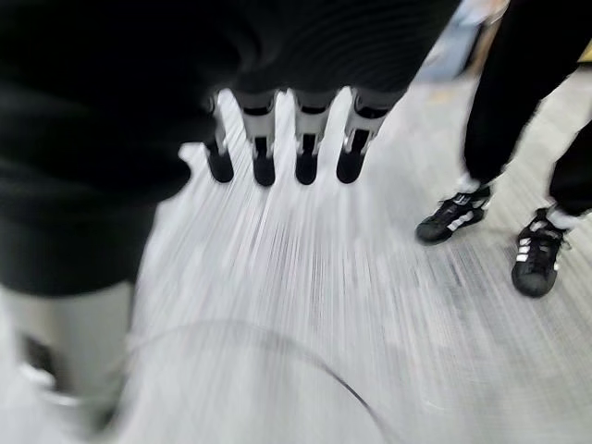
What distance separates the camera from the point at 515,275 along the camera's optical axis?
2.279ft

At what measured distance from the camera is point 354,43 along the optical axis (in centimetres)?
6.5

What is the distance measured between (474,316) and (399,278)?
173 millimetres

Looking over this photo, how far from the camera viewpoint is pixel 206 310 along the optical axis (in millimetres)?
697

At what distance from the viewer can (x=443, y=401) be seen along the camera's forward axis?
0.542m

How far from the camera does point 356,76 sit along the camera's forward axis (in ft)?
0.242

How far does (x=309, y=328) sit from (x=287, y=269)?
0.570 feet

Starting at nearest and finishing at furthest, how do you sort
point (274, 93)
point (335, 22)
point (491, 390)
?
point (335, 22), point (274, 93), point (491, 390)

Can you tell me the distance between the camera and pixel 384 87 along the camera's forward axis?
7.8 centimetres

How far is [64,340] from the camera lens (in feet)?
0.384

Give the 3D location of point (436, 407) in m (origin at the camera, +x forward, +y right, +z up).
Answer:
(0.538, 0.285, -0.316)

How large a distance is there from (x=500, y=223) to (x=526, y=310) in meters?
0.280

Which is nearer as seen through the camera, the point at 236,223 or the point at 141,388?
the point at 141,388

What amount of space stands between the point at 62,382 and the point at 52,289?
0.182ft

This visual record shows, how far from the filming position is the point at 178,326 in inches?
26.39

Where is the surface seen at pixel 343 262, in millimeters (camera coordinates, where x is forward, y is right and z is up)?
(778, 166, -70)

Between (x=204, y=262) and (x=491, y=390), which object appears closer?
(x=491, y=390)

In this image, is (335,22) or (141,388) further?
(141,388)

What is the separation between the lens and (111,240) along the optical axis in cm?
10.5

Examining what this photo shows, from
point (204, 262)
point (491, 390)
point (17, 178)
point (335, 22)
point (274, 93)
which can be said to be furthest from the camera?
point (204, 262)

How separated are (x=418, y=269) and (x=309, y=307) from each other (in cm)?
30.5

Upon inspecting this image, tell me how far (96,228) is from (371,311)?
66.3 centimetres

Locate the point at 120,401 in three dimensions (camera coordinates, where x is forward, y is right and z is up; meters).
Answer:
(0.166, -0.092, -0.095)
